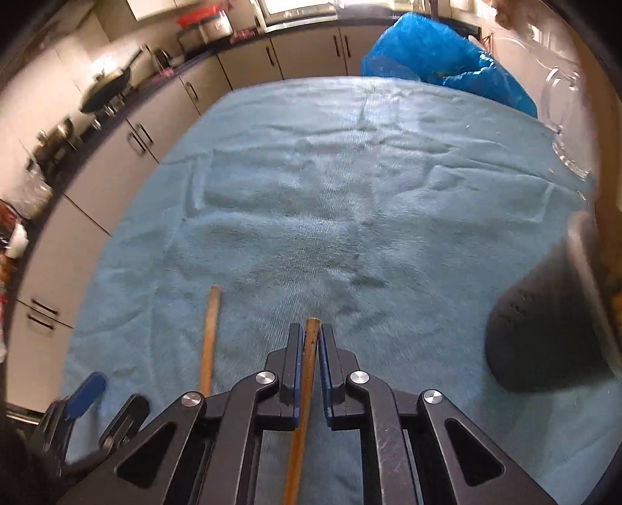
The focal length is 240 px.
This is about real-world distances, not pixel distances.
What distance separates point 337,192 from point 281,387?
6.00 inches

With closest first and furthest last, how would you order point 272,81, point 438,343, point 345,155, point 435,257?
point 438,343, point 435,257, point 345,155, point 272,81

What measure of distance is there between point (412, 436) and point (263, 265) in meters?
0.138

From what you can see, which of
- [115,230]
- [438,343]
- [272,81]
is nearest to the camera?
[438,343]

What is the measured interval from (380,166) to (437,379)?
0.172 m

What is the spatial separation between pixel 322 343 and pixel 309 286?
5.4cm

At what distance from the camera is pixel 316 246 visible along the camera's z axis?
16.5 centimetres

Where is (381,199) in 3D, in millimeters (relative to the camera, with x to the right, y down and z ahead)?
(58, -54, 173)

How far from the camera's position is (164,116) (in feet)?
2.564

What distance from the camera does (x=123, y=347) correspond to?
6.20 inches

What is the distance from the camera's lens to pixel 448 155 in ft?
0.600

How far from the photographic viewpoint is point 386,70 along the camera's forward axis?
1.292 ft

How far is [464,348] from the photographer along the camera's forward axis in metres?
0.114

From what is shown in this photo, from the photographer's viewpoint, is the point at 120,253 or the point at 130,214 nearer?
the point at 120,253

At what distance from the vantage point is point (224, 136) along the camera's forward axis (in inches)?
10.71

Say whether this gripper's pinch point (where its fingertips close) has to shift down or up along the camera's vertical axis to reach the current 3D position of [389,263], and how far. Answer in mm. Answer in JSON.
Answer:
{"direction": "up", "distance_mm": 40}

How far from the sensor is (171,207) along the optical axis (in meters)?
0.224

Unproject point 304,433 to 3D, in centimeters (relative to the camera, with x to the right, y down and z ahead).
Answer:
(-0.1, 9.2, 11.1)

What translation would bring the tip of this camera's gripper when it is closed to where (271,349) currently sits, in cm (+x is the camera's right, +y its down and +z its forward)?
(-2.2, 1.2, 0.9)

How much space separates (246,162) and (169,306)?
161mm

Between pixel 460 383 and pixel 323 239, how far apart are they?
0.432 ft

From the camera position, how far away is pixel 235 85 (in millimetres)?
1117

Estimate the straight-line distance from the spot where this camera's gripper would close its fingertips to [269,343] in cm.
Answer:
2.8

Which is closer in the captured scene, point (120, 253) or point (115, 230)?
point (120, 253)

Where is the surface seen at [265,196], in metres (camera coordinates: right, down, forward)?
(-0.036, -0.062, 0.198)

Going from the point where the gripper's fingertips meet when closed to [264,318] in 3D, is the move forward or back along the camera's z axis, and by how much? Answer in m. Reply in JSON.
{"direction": "forward", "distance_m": 0.019}
